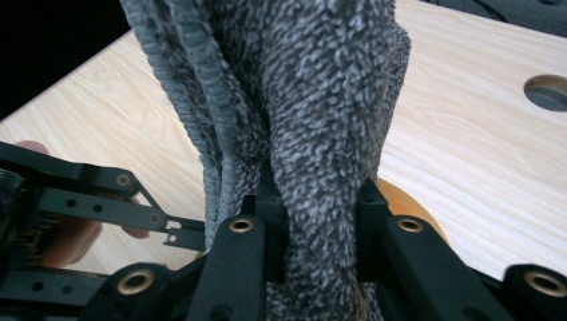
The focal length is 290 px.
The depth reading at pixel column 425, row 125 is 12in.
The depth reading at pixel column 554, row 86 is 12in.
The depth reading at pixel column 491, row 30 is 14in.
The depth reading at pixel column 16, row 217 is 4in.
